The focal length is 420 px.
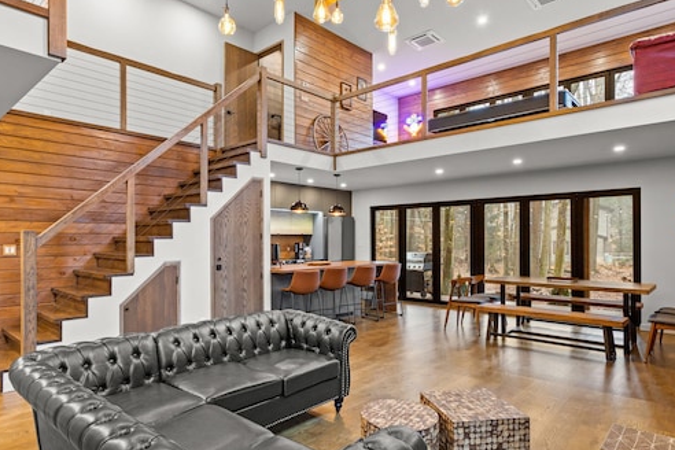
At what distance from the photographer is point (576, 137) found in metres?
5.19

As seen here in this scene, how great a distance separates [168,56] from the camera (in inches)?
286

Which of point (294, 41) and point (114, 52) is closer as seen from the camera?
point (114, 52)

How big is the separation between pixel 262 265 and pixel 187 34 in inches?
184

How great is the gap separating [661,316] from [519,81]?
5912 mm

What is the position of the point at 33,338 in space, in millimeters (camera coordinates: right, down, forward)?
(-2708, 1009, 3493)

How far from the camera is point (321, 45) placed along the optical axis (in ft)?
27.4

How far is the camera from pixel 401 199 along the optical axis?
30.9 feet

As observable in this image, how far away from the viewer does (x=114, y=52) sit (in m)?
6.59

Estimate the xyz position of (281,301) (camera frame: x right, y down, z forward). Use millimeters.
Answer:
(-864, 1181, 6291)

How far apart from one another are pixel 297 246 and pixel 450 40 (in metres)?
5.14

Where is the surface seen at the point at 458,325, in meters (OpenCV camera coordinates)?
(1.87, 1.58, 6.47)

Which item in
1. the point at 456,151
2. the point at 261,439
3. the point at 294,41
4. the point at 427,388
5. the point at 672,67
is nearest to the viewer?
the point at 261,439

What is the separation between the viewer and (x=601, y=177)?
7041mm

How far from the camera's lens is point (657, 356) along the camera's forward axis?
4.91m

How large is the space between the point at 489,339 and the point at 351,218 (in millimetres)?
4922

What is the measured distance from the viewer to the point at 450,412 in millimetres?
2134

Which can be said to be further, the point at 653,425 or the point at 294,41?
the point at 294,41

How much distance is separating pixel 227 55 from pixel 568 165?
6.45m

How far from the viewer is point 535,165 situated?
7.10m

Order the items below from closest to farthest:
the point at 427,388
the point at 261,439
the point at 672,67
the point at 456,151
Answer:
1. the point at 261,439
2. the point at 427,388
3. the point at 672,67
4. the point at 456,151

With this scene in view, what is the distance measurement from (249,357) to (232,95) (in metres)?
3.62

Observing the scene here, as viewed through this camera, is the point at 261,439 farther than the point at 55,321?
No
